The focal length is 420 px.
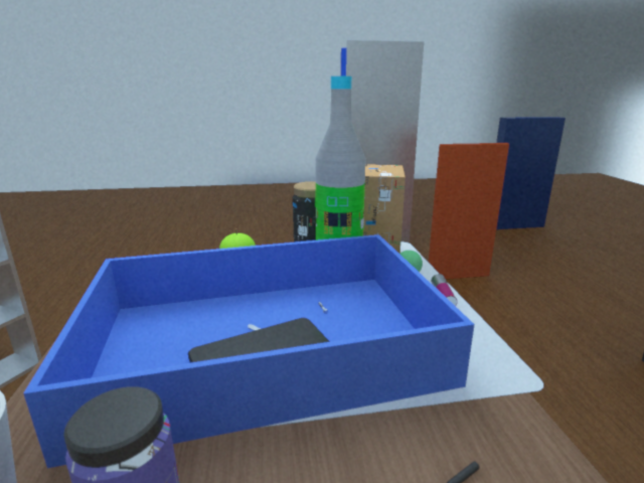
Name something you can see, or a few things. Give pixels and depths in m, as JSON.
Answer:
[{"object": "box", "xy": [384, 202], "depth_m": 0.659}, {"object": "battery", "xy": [444, 288], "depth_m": 0.586}, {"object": "bottle", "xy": [340, 170], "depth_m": 0.595}, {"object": "jar", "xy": [124, 467], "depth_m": 0.251}]

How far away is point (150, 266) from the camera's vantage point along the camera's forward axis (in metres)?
0.56

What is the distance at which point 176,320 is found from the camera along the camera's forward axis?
54.6cm

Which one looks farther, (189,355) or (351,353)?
(189,355)

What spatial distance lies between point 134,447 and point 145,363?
0.23 meters

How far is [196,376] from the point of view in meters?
0.35

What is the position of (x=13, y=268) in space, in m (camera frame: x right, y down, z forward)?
(-1.209, 0.108, 1.671)

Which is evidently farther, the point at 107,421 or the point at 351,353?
the point at 351,353

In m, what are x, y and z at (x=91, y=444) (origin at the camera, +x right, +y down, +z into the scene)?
(-0.134, 0.118, 0.246)

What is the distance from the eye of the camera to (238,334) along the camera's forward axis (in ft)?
1.69

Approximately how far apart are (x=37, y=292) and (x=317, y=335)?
2.56 m

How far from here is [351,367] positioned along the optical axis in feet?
1.25

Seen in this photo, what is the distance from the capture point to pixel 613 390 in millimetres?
1628

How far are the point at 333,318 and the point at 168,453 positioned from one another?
0.971 ft

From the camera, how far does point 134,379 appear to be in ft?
1.10

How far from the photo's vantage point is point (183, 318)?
21.67 inches

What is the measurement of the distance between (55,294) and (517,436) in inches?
105.38
